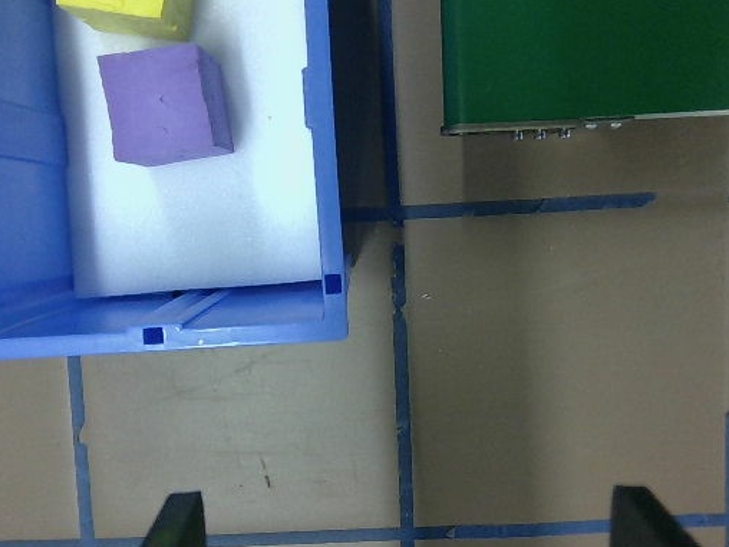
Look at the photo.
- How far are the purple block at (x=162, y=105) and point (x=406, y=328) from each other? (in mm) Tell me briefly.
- Estimated: 226 millimetres.
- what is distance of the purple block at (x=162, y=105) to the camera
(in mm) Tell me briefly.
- Roughly 376 millimetres from the viewpoint.
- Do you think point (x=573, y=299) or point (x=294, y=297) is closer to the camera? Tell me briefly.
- Pretty sure it's point (x=294, y=297).
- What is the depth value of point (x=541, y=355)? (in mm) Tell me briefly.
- Point (x=541, y=355) sits about 483 millimetres away.
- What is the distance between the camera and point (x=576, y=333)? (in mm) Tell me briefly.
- 481 millimetres from the camera.
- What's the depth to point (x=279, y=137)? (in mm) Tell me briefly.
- Roughly 438 millimetres.
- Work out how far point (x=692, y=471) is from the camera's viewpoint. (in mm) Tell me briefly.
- About 491 millimetres from the camera.
